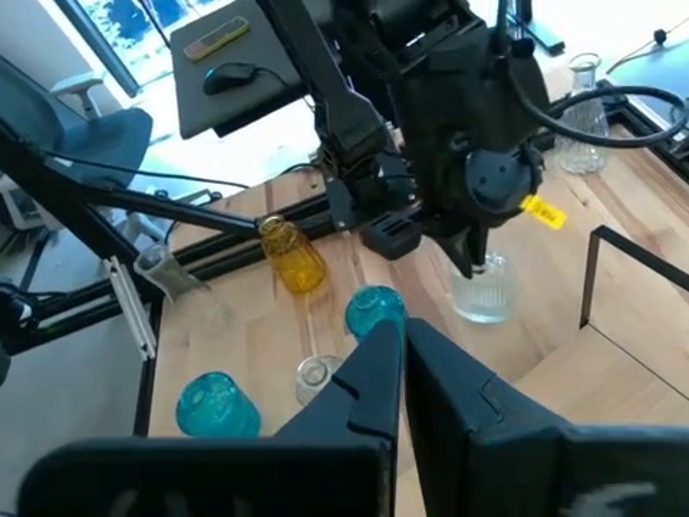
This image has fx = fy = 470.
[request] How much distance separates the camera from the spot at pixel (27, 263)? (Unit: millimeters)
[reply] roughly 2724mm
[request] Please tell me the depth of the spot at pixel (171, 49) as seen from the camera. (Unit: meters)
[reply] roughly 1.278m
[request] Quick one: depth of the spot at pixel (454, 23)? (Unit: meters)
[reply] roughly 0.333m
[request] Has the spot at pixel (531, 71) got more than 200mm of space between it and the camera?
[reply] yes
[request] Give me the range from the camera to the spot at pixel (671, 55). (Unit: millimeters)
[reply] roughly 1954mm
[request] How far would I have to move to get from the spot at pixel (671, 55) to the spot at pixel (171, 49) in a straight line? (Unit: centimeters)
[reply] roughly 202.4cm
